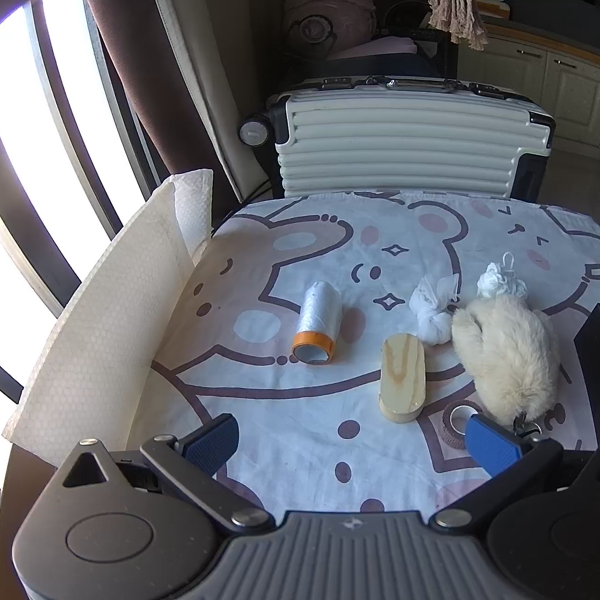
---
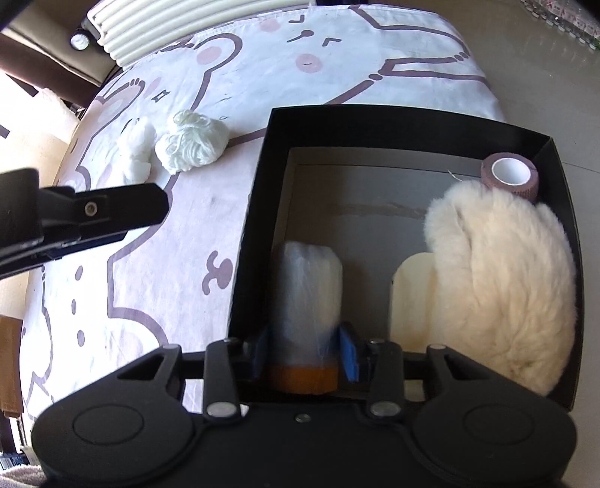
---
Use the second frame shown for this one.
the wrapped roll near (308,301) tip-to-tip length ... 76 millimeters
